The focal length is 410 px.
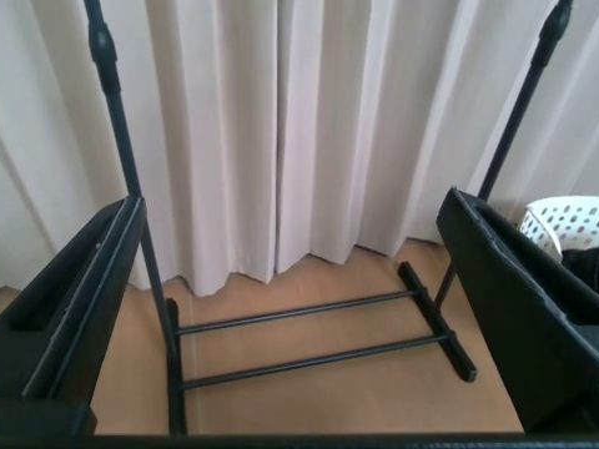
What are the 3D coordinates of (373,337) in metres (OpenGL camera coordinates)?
(0.207, -0.320, -1.185)

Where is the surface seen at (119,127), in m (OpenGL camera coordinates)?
(-0.283, 0.152, -0.617)

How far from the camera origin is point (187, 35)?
79.0 centimetres

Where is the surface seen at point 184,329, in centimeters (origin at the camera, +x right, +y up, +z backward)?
(-32.9, -29.9, -113.3)

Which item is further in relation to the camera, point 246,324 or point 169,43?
point 246,324

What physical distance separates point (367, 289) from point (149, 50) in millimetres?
921

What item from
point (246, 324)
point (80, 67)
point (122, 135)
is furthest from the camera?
point (246, 324)

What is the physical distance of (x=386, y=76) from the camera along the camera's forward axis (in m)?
1.03

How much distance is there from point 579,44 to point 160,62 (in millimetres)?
1004

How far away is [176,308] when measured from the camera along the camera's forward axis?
119.4cm

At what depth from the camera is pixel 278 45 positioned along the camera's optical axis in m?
0.85

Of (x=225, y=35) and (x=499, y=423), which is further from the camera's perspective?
(x=499, y=423)

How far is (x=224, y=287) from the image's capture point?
1285 millimetres

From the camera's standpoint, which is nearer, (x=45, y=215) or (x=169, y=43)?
(x=169, y=43)

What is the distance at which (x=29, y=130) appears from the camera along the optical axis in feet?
2.75

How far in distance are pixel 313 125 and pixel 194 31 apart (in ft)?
1.20

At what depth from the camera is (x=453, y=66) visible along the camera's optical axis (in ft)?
3.39

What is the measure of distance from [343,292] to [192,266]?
0.48 meters

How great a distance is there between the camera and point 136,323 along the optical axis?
45.38 inches

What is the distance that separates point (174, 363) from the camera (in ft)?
3.38

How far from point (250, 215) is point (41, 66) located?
23.45 inches

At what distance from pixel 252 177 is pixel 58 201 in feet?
1.61

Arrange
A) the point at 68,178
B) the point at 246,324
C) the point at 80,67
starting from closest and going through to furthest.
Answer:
the point at 80,67, the point at 68,178, the point at 246,324
